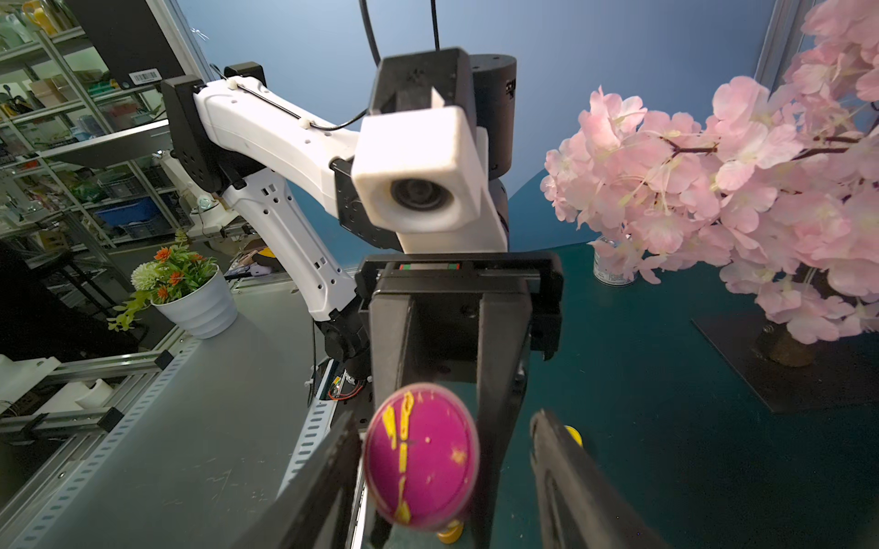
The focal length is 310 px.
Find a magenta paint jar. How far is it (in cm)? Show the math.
Pixel: (422, 498)
Edge pixels: (364, 443), (478, 468)
Span in the image = √((478 − 364)² + (468 − 443)²) = 117 px
Physical span ≈ 3.0 cm
Depth = focal length × physical span ÷ span in the image = 310 × 3.0 ÷ 117 = 7.9 cm
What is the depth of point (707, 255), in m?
0.223
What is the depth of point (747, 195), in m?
0.195
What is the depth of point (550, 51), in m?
0.560
